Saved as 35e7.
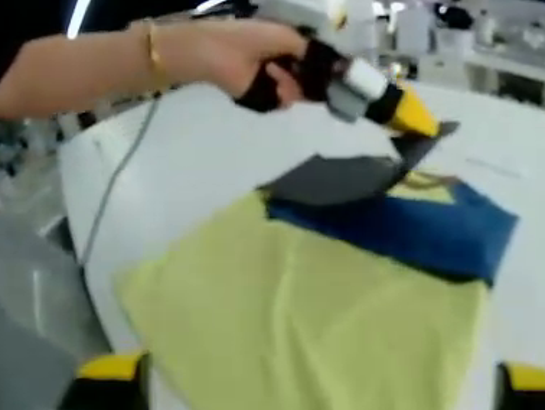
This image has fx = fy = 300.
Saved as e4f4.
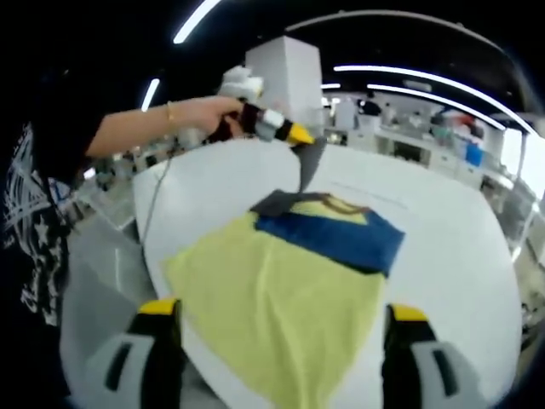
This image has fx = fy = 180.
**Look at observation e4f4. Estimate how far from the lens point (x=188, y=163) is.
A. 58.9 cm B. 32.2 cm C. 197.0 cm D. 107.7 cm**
D

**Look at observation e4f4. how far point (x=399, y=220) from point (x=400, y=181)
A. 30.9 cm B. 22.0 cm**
A

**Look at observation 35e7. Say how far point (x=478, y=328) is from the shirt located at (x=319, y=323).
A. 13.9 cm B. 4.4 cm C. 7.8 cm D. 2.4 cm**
A

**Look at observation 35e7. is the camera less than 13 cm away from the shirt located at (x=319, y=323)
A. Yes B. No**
B

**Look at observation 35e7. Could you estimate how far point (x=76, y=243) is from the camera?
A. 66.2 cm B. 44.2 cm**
B

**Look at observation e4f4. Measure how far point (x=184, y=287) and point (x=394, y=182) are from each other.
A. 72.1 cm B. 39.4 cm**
A

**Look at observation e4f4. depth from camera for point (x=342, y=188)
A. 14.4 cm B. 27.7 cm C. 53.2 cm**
C

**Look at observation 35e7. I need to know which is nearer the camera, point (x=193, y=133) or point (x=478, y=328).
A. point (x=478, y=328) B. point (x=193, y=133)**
A

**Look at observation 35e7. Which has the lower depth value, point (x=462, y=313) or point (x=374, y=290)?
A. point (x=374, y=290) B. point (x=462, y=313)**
B

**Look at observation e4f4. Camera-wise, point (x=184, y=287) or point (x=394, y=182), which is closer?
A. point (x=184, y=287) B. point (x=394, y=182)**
A

